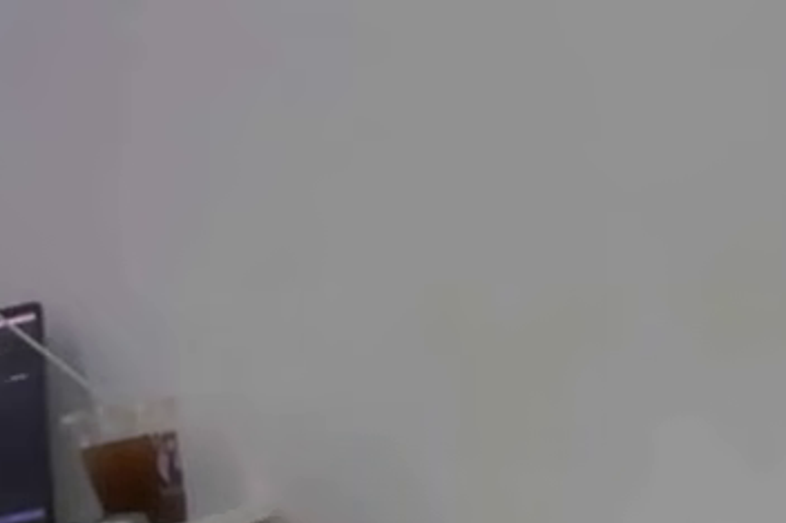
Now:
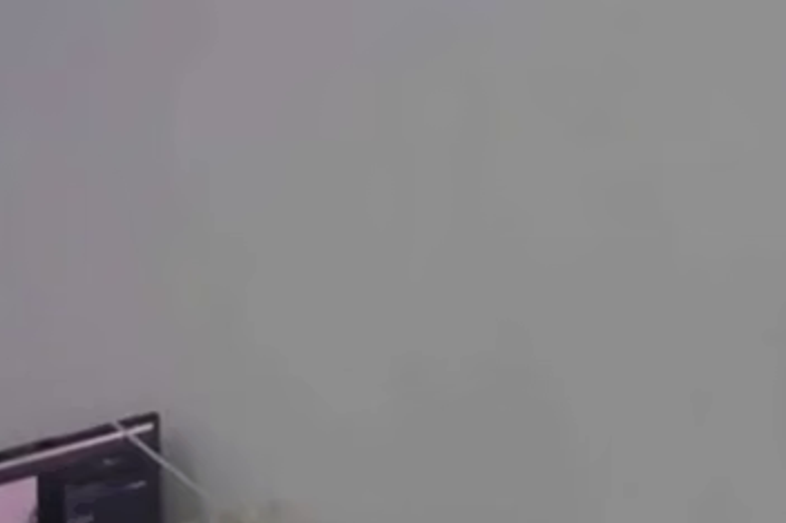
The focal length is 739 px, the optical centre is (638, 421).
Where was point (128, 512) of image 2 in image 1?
[10, 406]
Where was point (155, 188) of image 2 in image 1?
[29, 57]
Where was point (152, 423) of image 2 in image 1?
[35, 313]
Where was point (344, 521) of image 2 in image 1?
[245, 421]
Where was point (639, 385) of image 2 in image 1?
[548, 291]
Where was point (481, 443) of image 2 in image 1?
[386, 345]
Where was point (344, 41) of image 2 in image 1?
out of view
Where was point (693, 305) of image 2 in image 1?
[604, 211]
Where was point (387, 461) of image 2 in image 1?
[289, 360]
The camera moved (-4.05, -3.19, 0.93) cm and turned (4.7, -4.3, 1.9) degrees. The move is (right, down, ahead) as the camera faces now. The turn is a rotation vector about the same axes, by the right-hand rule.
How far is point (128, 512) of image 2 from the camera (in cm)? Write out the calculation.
In image 1: (10, 406)
Lens distortion: too large to triangulate
Estimated depth ≈ 80.4 cm
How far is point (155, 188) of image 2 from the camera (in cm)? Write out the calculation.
In image 1: (29, 57)
Lens distortion: small
Without the rotation = (29, 57) rotated by (-4.7, 4.3, -1.9) degrees = (125, 164)
Disparity in x = 125 - 155 = -30 px
Pixels from centre = 125 - 638 = -513 px
Depth = (focal length * move right - pixels from centre * move ahead) / disparity = (739 * (-4.05) - (-513) * 0.93) / (-30) = (-2992.95 - (-477.09)) / (-30) = -2515.86 / (-30) = 83.9 cm
